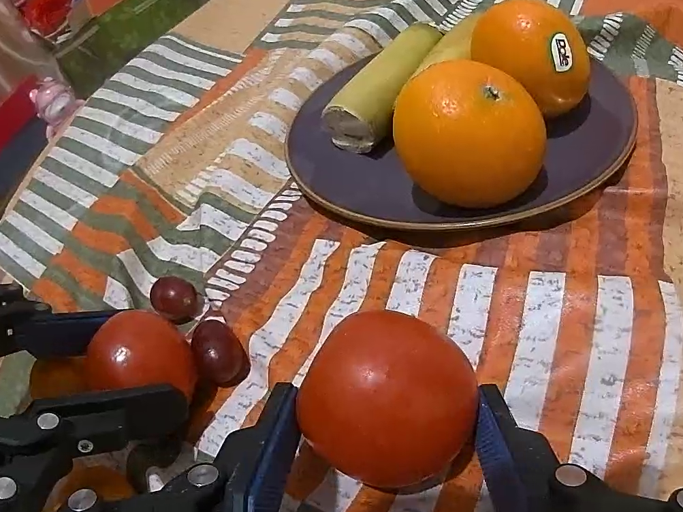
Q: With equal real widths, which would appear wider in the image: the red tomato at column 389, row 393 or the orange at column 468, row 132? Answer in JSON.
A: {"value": "the red tomato"}
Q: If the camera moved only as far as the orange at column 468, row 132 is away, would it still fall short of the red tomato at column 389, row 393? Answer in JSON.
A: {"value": "no"}
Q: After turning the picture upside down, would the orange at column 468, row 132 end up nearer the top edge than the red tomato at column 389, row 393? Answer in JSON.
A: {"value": "no"}
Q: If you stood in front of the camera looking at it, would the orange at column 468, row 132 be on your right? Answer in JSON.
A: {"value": "no"}
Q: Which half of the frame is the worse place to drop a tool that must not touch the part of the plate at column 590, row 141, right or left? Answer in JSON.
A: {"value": "right"}
